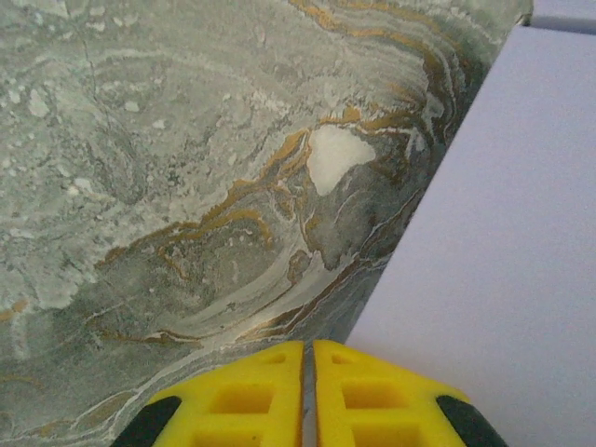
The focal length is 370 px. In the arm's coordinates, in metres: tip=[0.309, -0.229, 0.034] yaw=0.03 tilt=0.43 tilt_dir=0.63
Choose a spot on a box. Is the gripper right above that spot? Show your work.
Box: at (493, 234)
Going straight down, the gripper lands at: (283, 326)
Offset right in the image ≈ 0.046 m
Offset up in the image ≈ 0.032 m
Image right, in the arm's axes = (cos(yaw), sin(yaw)) = (cos(0.03), sin(0.03)) = (1.000, 0.030)
Image up, in the arm's axes = (-sin(yaw), cos(yaw)) = (-0.030, 1.000)
Move = offset right * image right + offset up * image up = 0.046 * (1.000, 0.030) + 0.032 * (-0.030, 1.000) = (0.045, 0.033) m
Target = tip + move = (0.309, -0.229) + (0.045, 0.033) = (0.354, -0.196) m
Distance to move = sqrt(0.045^2 + 0.033^2) = 0.056 m
Lined up (within 0.02 m)? 0.056 >= 0.02, so no
